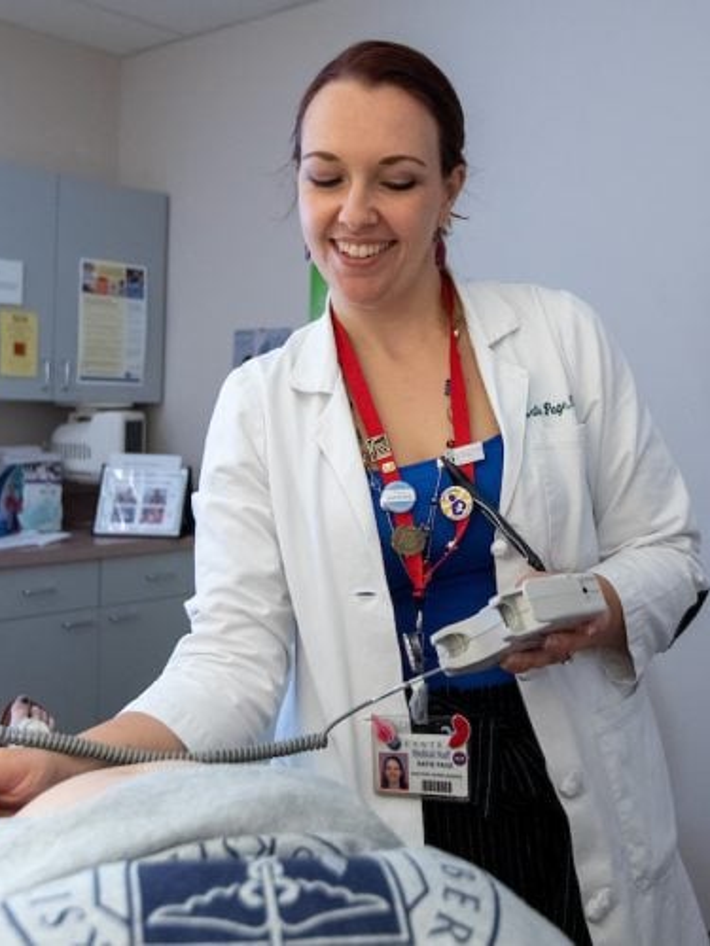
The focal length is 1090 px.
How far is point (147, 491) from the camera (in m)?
3.592
